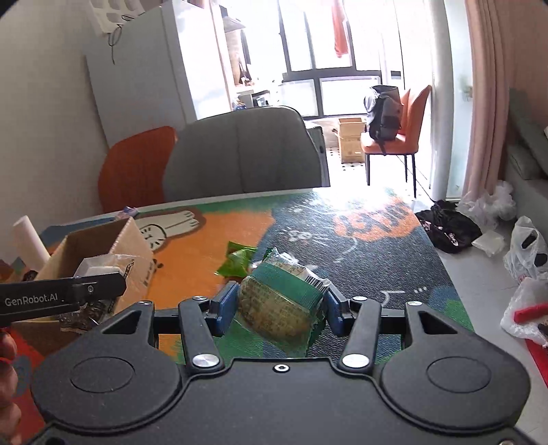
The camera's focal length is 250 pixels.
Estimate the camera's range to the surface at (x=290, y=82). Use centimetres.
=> 280.0
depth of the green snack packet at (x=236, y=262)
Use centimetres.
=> 33.9
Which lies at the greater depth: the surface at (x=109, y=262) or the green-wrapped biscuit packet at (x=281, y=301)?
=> surface at (x=109, y=262)
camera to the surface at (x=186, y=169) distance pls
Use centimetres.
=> 72.2
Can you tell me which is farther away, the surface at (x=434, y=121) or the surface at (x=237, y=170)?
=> surface at (x=434, y=121)
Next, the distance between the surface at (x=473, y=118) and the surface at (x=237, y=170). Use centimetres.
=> 156.2
